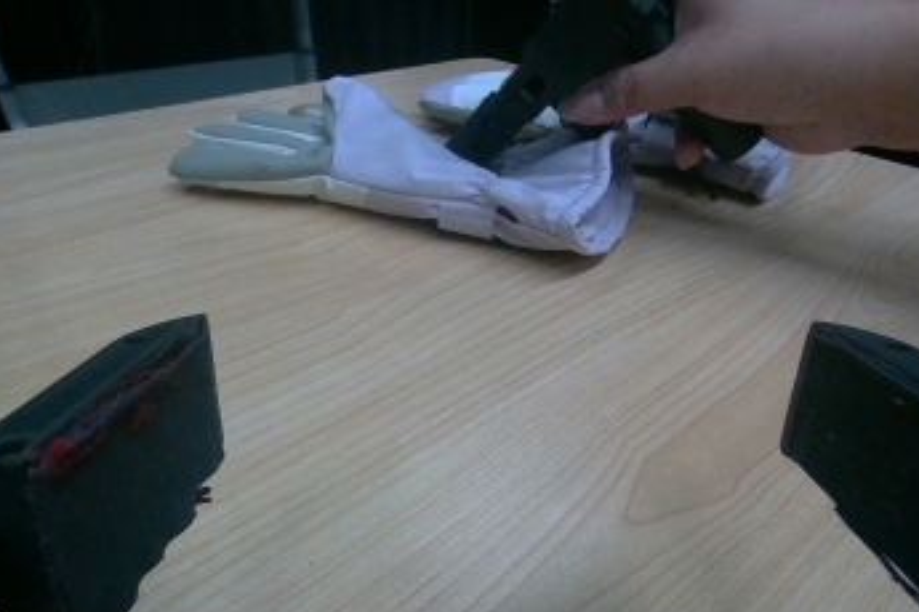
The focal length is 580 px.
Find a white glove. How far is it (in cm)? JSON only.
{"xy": [358, 160], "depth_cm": 28.5}
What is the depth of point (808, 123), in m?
0.23
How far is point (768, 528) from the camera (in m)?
0.15
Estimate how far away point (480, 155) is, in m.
0.29
